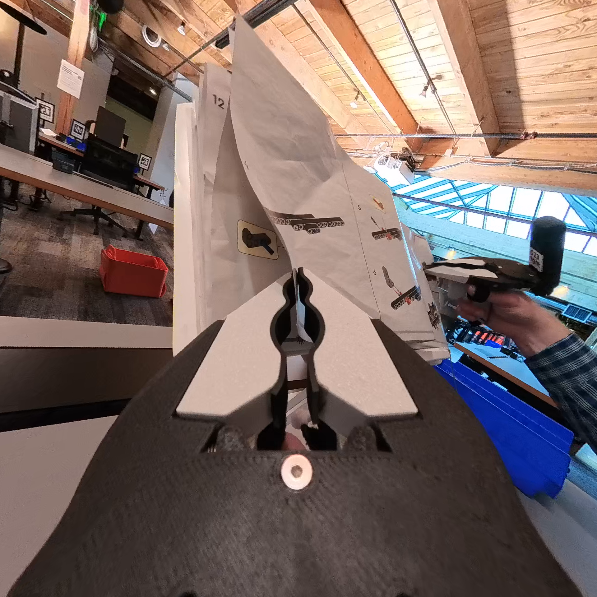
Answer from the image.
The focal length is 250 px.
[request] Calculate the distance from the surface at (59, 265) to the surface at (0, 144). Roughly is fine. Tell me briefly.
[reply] I get 0.9 meters.
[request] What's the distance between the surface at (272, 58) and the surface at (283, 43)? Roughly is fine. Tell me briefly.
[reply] Straight line: 5.1 meters.
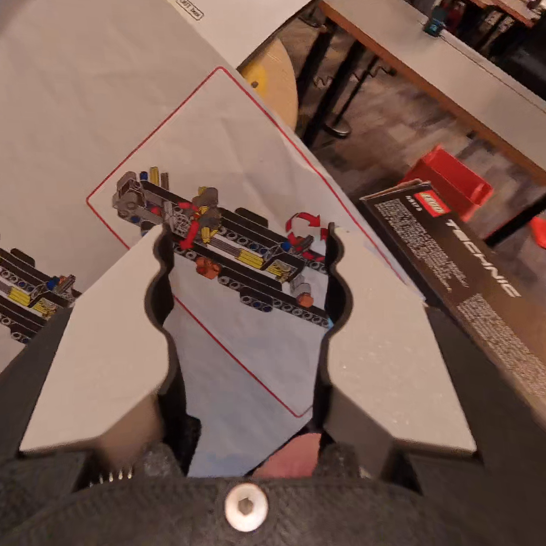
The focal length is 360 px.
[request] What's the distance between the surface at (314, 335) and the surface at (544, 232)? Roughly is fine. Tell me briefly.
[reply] Straight line: 3.0 meters.
